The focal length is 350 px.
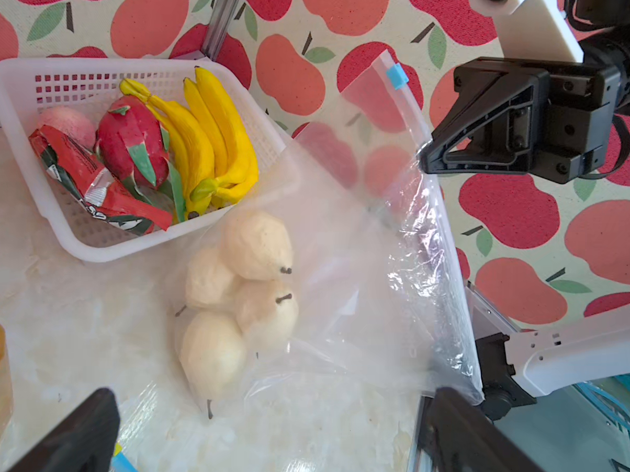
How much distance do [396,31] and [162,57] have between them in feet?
1.550

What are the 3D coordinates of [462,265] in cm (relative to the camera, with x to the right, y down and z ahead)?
(33.3, 5.9, 85.8)

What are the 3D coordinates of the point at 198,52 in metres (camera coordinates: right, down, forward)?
(-0.278, -0.408, 0.775)

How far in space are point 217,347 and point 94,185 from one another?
194 mm

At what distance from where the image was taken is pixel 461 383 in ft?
1.088

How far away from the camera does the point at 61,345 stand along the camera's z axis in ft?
1.164

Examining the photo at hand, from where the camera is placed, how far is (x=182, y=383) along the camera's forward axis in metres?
0.409

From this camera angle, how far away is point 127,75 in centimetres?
46.4

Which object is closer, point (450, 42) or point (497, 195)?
point (450, 42)

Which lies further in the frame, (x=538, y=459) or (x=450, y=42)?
(x=538, y=459)

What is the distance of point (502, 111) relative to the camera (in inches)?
8.86

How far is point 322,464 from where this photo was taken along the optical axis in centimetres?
46.5

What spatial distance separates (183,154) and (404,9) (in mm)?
466

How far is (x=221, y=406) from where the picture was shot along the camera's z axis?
42.4cm

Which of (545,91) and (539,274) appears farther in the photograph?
(539,274)

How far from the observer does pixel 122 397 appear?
14.50 inches

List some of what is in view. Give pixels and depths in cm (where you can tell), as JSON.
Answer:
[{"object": "red snack packet", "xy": [91, 175], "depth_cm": 32.4}, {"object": "clear zip-top bag", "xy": [352, 278]}, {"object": "dragon fruit", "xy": [132, 142], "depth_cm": 41.9}, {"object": "pears", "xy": [254, 288], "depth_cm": 34.8}]

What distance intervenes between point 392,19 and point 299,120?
0.280 metres
